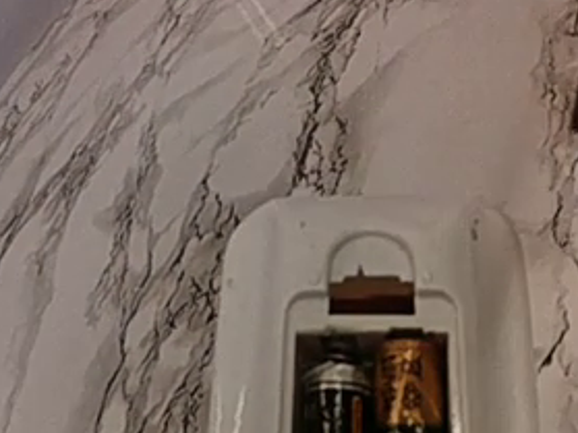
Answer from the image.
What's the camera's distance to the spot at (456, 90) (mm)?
252 mm
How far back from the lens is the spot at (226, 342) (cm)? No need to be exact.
10 cm
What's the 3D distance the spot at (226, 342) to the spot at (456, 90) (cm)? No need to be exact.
18 cm
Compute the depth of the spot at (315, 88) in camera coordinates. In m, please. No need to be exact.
0.30 m
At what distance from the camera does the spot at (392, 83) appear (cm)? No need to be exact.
27 cm
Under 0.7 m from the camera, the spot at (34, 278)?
yes
